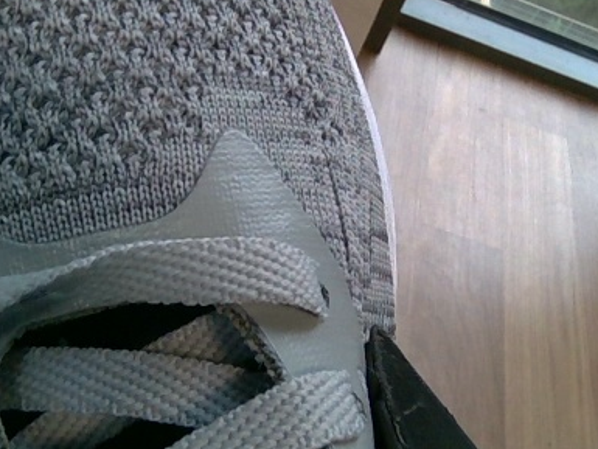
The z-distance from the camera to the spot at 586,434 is 678 mm.
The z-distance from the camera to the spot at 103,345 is 74 mm.
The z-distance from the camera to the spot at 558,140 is 958 mm.
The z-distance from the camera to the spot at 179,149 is 78 mm.
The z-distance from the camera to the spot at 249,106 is 85 mm.
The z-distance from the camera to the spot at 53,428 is 72 mm.
